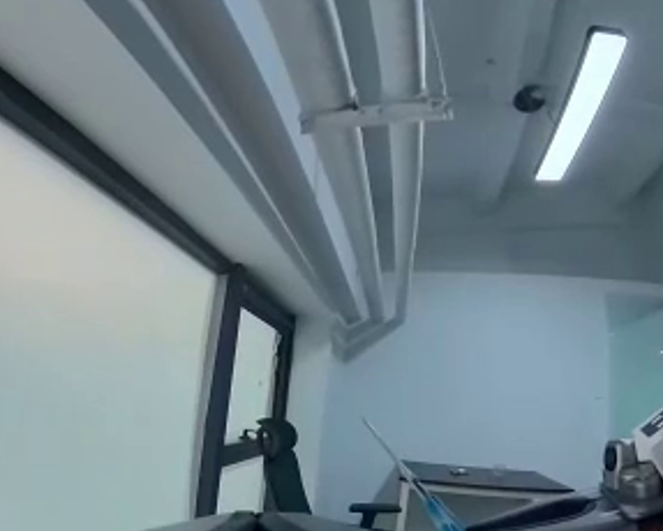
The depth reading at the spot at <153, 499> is 97 cm.
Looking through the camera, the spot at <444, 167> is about 326 cm away.
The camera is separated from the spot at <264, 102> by 104 cm.
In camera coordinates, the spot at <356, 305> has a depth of 292 cm.
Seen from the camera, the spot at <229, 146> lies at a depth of 100 cm.
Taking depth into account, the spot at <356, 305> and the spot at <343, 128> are 200 cm apart.
